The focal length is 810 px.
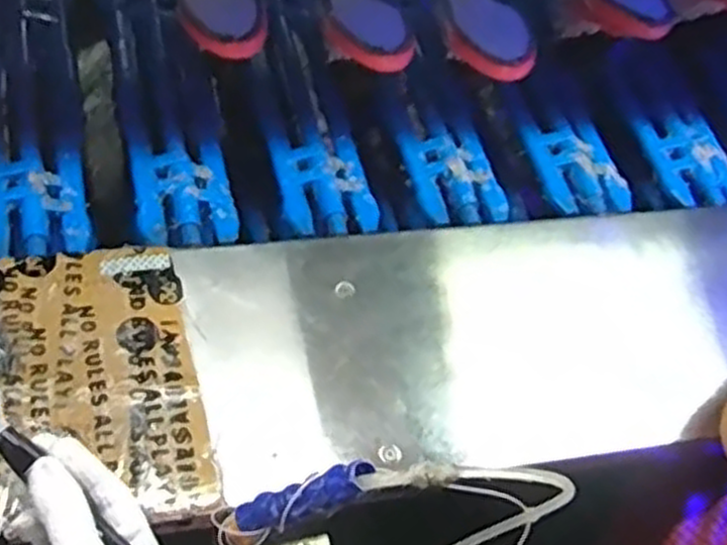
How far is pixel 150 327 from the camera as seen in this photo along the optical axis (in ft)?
2.10

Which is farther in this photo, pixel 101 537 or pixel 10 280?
pixel 10 280

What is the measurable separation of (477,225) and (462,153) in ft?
0.34

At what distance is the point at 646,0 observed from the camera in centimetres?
87.9

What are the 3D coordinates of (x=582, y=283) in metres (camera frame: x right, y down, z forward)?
(0.199, 0.012, 0.774)

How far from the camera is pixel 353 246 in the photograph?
0.74 m

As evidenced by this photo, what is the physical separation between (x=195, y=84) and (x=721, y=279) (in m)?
0.55

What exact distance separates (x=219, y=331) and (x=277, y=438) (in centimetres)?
10.4

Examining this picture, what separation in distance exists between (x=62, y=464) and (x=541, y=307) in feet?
1.53

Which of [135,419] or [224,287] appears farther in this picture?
[224,287]

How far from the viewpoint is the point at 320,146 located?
82.6 centimetres

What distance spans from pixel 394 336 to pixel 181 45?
0.41 metres

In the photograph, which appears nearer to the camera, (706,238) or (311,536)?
(311,536)

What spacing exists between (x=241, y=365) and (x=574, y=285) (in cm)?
32.3

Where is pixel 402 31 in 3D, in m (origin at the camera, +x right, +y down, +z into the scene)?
(0.034, -0.226, 0.797)

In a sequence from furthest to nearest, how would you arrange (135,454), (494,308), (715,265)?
(715,265), (494,308), (135,454)

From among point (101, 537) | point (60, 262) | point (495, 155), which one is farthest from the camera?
point (495, 155)

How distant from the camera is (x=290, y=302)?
0.69 metres

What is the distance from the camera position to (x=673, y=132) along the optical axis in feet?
3.07

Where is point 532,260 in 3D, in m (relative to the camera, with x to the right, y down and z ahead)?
(0.154, -0.009, 0.772)

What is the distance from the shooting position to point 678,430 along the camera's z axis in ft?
2.30

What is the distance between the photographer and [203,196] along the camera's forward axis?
76.9 cm

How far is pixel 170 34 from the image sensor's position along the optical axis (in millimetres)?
867
